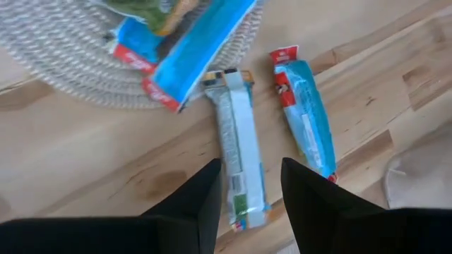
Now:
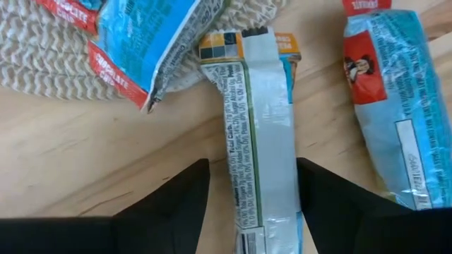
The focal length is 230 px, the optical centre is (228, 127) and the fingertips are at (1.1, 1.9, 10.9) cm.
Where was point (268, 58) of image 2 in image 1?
[239, 85]
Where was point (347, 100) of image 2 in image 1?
[279, 105]
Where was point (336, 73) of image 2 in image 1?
[273, 90]
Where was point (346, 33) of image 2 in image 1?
[275, 72]
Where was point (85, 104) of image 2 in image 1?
[136, 110]
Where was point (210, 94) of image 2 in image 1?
[206, 104]
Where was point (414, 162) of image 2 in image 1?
[310, 133]
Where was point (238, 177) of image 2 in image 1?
[229, 146]
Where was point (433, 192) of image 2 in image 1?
[320, 148]
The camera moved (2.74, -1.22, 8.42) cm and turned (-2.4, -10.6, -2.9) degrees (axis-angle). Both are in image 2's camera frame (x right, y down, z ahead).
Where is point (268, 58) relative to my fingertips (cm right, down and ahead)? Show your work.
Same point in image 1: (239, 85)
Lens distortion: small
Without the rotation = (239, 85) rotated by (2.4, 10.6, 2.9) degrees = (285, 75)
Parallax in x = 285 - 268 = 17 px
Pixels from centre = 285 - 228 = 57 px
Depth = (focal length * move right - pixels from centre * move ahead) / parallax = (230 * 2.74 - 57 * 8.42) / 17 = (630.2 - 479.94) / 17 = 150.26 / 17 = 8.8 cm
Right of the camera = (x - centre x) * depth / focal length = (268 - 228) * 8.8 / 230 = 1.5 cm
Down from the camera = (y - centre y) * depth / focal length = (58 - 127) * 8.8 / 230 = -2.6 cm
Offset = (right, down, depth) - fingertips = (1.5, -2.6, 8.8) - (1.1, 1.9, 10.9) = (0.4, -4.5, -2.1) cm
Between the fingers? no
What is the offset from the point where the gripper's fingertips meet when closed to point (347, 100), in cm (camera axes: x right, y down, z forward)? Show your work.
Same point in image 1: (279, 105)
Lens distortion: small, but there's too little parallax to triangulate reliably
Depth ≈ 11.1 cm
Right of the camera = (x - centre x) * depth / focal length = (347 - 228) * 11.1 / 230 = 5.7 cm
Down from the camera = (y - centre y) * depth / focal length = (100 - 127) * 11.1 / 230 = -1.3 cm
Offset = (right, down, depth) - fingertips = (5.7, -1.3, 11.1) - (1.1, 1.9, 10.9) = (4.6, -3.2, 0.2) cm
Between the fingers? no
